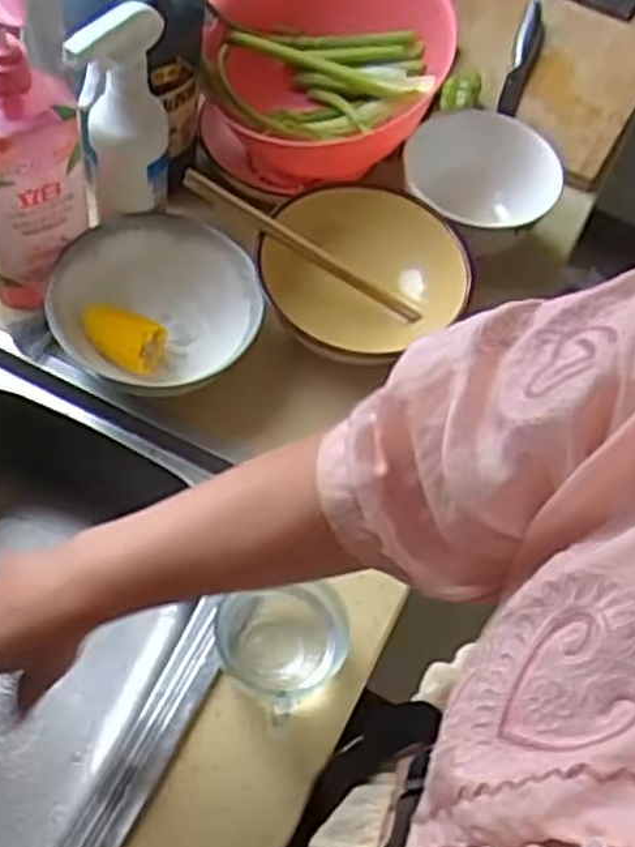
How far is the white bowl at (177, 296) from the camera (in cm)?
73.3
